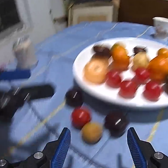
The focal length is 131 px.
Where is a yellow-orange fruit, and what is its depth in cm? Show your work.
Pixel: (91, 133)
Edges: (80, 133), (102, 133)
Apparent size = 102 - 80 = 22 px
True size ~ 2.9 cm
Depth = focal length * true size / apparent size = 131 * 2.9 / 22 = 17.3 cm
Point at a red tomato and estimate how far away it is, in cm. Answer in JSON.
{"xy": [80, 117], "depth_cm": 18.0}
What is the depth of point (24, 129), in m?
0.195
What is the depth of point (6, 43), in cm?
97.3
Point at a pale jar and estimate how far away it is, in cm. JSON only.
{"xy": [24, 52], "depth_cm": 31.0}
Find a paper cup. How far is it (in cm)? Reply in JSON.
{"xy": [162, 26], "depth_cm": 37.6}
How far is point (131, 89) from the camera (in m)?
0.203
